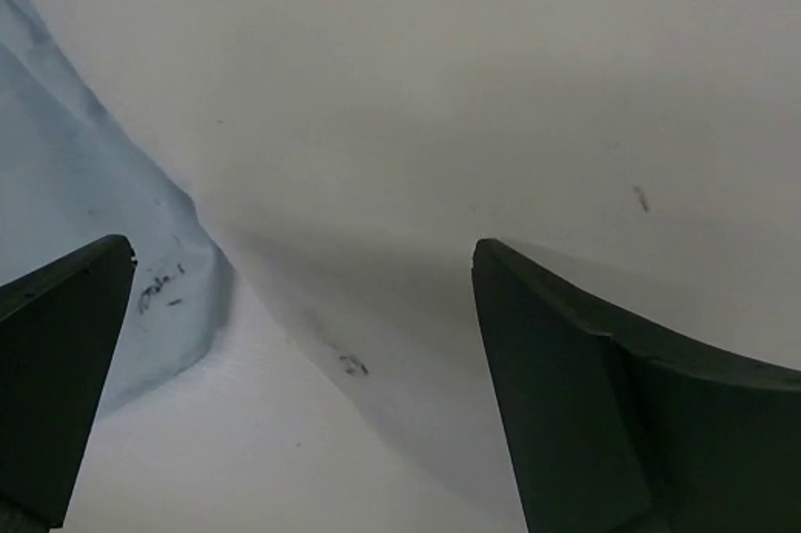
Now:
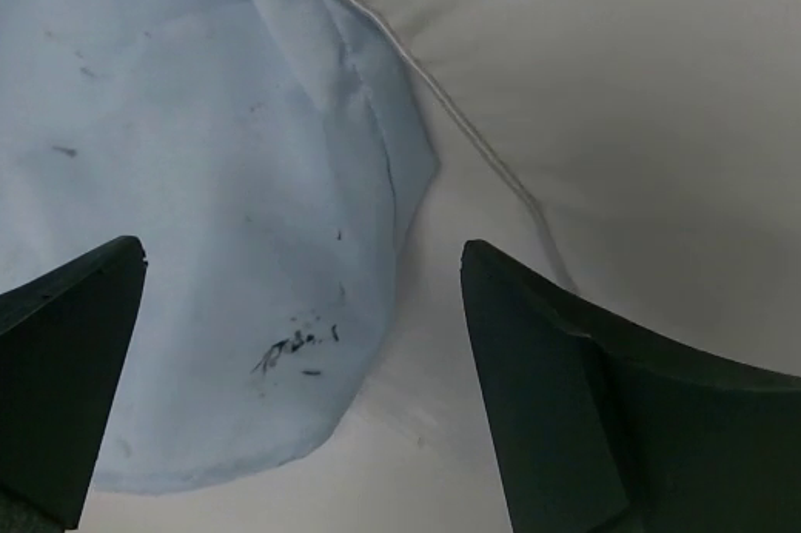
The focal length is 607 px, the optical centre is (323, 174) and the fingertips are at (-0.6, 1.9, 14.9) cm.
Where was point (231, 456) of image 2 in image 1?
[137, 378]
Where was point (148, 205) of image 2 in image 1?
[26, 230]
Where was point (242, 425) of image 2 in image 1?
[139, 355]
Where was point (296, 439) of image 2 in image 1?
[182, 354]
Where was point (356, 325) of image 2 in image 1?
[194, 258]
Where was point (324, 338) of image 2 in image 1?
[175, 275]
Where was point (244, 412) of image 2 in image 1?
[136, 345]
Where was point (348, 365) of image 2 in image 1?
[198, 287]
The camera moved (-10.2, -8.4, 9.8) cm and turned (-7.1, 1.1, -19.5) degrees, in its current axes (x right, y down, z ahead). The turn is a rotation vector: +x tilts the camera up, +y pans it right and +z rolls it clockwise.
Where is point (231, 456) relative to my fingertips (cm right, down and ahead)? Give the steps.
In image 1: (137, 378)
Lens distortion: small
Corrected for the turn = (137, 378) rotated by (7.1, -1.1, 19.5) degrees = (85, 226)
Parallax in y = 226 - 456 = -230 px
Pixels from centre = 226 - 174 = 52 px
Depth = (focal length * move down - pixels from centre * move ahead) / parallax = (607 * (-8.4) - 52 * 9.8) / (-230) = (-5098.8 - 509.6) / (-230) = -5608.4 / (-230) = 24.4 cm
Right of the camera: about -3.7 cm
Down from the camera: about 11.5 cm
Offset = (right, down, depth) - fingertips = (-3.7, 11.5, 24.4) - (-0.6, 1.9, 14.9) = (-3.1, 9.6, 9.5) cm
Between the fingers? no
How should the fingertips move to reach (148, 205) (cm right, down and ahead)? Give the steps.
In image 1: (26, 230)
Lens distortion: small
Corrected for the turn = (26, 230) rotated by (7.1, -1.1, 19.5) degrees = (21, 50)
Parallax in y = 50 - 205 = -155 px
Pixels from centre = 50 - 174 = -124 px
Depth = (focal length * move down - pixels from centre * move ahead) / parallax = (607 * (-8.4) - (-124) * 9.8) / (-155) = (-5098.8 - (-1215.2)) / (-155) = -3883.6 / (-155) = 25.1 cm
Right of the camera = (x - centre x) * depth / focal length = (148 - 323) * 25.1 / 607 = -7.2 cm
Down from the camera = (y - centre y) * depth / focal length = (205 - 174) * 25.1 / 607 = 1.3 cm
Offset = (right, down, depth) - fingertips = (-7.2, 1.3, 25.1) - (-0.6, 1.9, 14.9) = (-6.6, -0.6, 10.2) cm
Between the fingers? no
